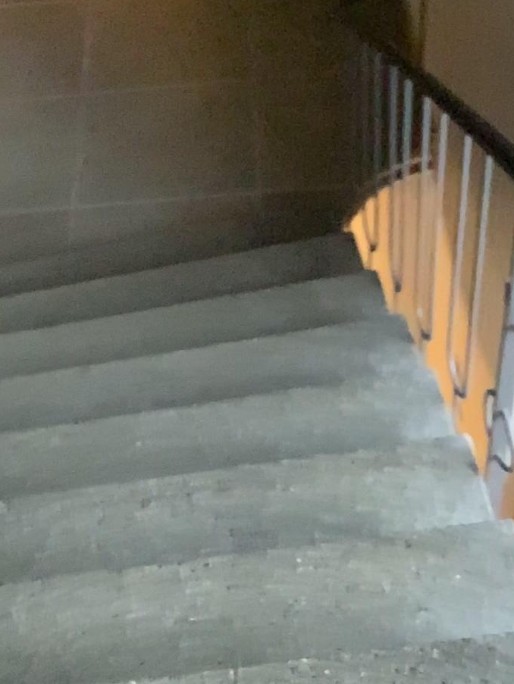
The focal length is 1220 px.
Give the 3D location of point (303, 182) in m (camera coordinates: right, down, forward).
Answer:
(0.18, -0.61, 4.59)

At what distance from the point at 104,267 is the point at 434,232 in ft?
4.77

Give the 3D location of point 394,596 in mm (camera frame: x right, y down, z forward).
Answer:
(266, 491, 2392)

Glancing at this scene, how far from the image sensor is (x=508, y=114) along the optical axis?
10.3ft

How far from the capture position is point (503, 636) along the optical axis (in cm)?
226

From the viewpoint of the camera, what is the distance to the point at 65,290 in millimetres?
4066

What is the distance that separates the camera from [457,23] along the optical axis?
142 inches

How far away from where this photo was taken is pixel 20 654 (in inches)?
92.6

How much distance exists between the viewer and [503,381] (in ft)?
9.92

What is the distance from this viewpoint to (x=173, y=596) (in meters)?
2.45

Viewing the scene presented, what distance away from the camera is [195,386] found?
331 cm

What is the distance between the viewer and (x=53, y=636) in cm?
238

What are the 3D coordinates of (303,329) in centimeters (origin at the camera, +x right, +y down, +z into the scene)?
(14, -4, 355)
